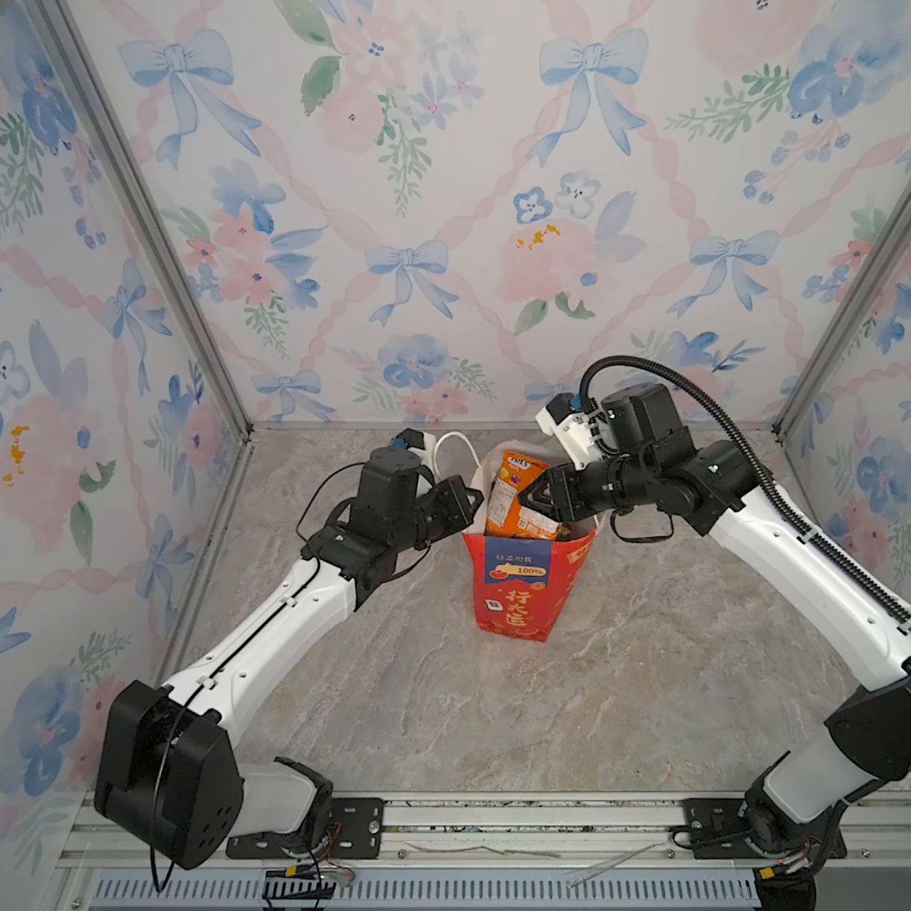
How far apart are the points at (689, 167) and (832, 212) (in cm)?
25.9
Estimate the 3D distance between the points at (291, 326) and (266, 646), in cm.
76.3
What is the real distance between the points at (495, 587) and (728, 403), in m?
0.745
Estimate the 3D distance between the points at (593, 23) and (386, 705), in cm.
98.8
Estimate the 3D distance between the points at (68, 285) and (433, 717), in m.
0.784
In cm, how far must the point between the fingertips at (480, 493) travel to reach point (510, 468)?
5.6
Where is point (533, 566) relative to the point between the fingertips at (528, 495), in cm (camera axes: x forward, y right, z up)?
2.3, 0.9, -9.6
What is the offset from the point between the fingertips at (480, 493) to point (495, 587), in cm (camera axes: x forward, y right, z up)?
0.4, 2.2, -13.4
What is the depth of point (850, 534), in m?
1.059
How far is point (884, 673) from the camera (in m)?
0.439
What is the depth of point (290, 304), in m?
1.045
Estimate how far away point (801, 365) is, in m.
1.145
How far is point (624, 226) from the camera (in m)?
0.939
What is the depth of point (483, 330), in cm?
108.9
